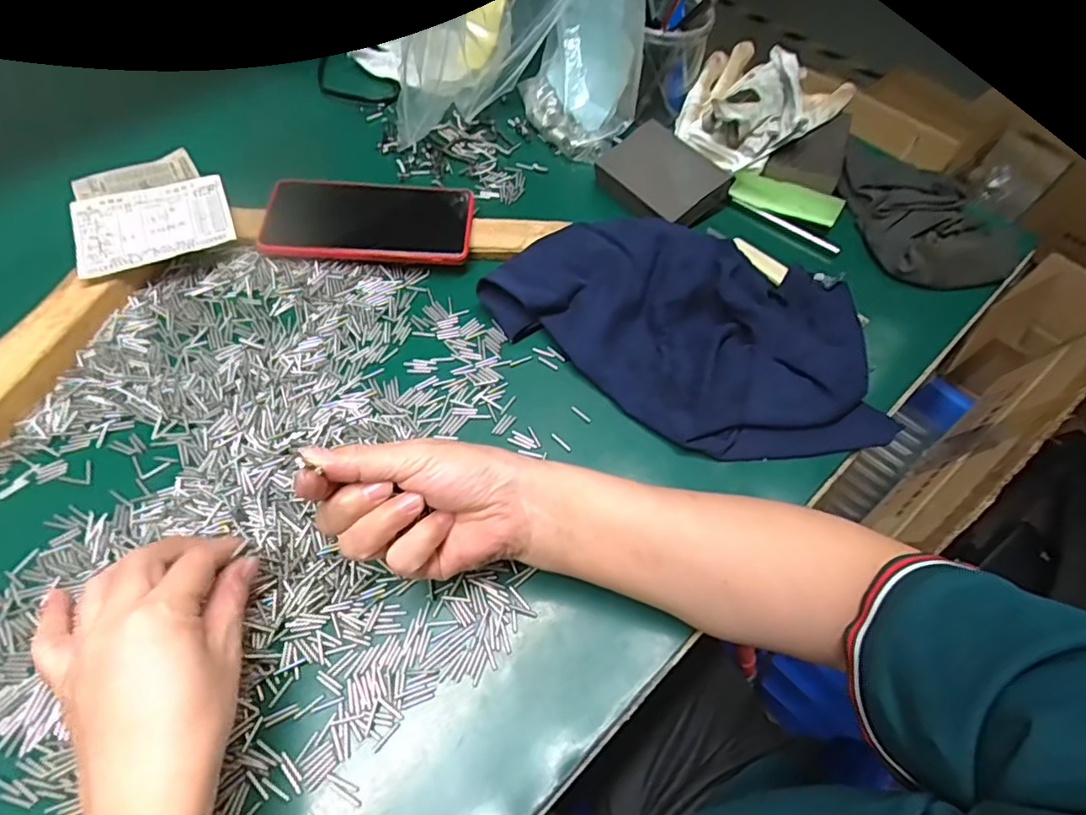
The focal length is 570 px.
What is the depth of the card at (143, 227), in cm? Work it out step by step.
Edge pixels: (74, 242), (230, 209)
Actual span ≈ 12.5 cm
Apparent span = √((230 − 74)² + (242 − 209)²) = 159 px
Distance = focal length × actual span ÷ apparent span = 570 × 12.5 ÷ 159 = 44.8 cm
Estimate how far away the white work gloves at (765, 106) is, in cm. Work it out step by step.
Edge pixels: (709, 55), (832, 119)
Actual span ≈ 12.8 cm
Apparent span = √((832 − 709)² + (119 − 55)²) = 139 px
Distance = focal length × actual span ÷ apparent span = 570 × 12.8 ÷ 139 = 52.5 cm
